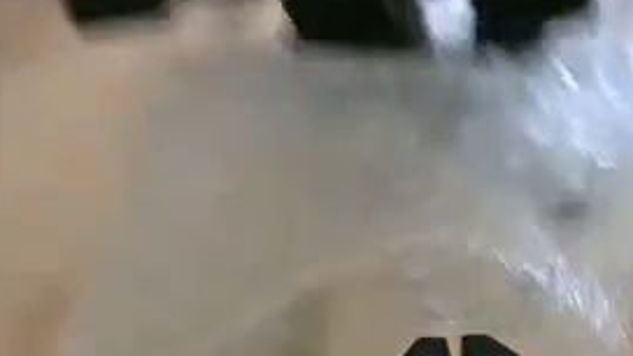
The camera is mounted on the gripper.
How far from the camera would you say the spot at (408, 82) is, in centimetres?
The distance from the camera to the spot at (408, 82) is 19.4 cm.

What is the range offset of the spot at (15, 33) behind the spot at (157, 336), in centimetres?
Along the optical axis, the spot at (15, 33) is offset behind the spot at (157, 336) by 12.2 cm.

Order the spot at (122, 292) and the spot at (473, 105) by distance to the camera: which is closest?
Depth-wise, of the spot at (122, 292) and the spot at (473, 105), the nearer is the spot at (473, 105).

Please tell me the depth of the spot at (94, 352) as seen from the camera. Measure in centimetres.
From the viewpoint of this photo, the spot at (94, 352) is 27.1 cm away.

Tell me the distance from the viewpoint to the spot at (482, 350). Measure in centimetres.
Measured from the camera, the spot at (482, 350) is 9.5 cm away.

